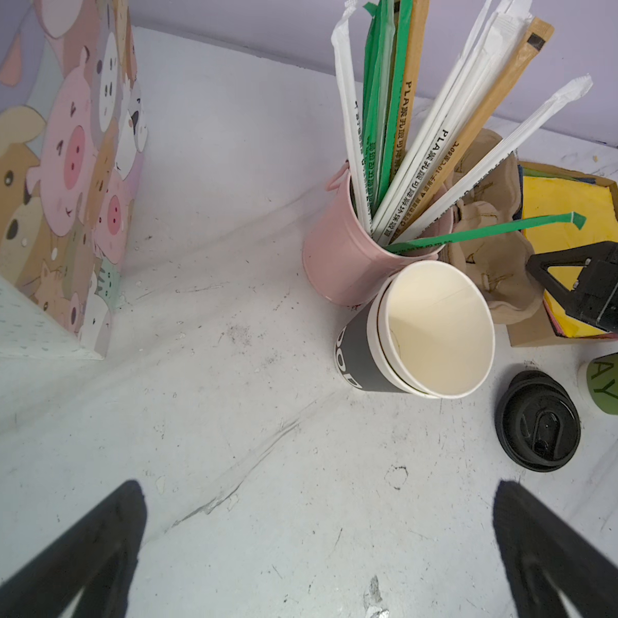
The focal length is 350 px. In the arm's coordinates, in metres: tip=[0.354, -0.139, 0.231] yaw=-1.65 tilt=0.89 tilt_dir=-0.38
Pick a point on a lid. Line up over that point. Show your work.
Lid: at (537, 421)
Where the gripper would land: (237, 465)
Error right in the picture ~ 0.299 m
Error up in the picture ~ 0.035 m
Picture right, in the arm's axes = (cos(yaw), sin(yaw)) = (cos(-1.65), sin(-1.65)) = (-0.079, -0.997)
Picture up, in the arm's axes = (-sin(yaw), cos(yaw)) = (0.997, -0.079)
Move = error right * picture right + error up * picture up = 0.299 * (-0.079, -0.997) + 0.035 * (0.997, -0.079) = (0.011, -0.301) m
New position = tip + move = (0.354, -0.139) + (0.011, -0.301) = (0.365, -0.440) m
Length of the move = sqrt(0.011**2 + (-0.301)**2) = 0.301 m
Lined up before moving (within 0.02 m)? 0.301 >= 0.02, so no
